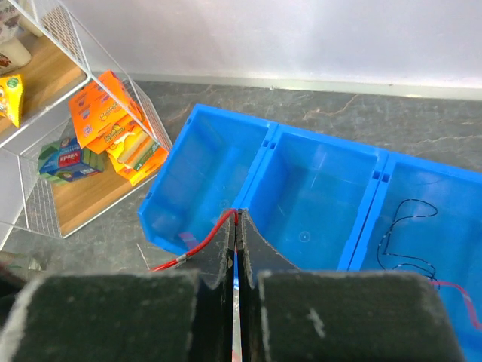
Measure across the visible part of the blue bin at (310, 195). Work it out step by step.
True size ≈ 14.8 cm
Edge pixels: (254, 177), (364, 217)
Size in pixels = sqrt((364 - 254)^2 + (217 - 177)^2) = 117 px
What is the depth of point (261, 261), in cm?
8.4
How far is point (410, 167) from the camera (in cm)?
35.6
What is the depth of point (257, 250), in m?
0.093
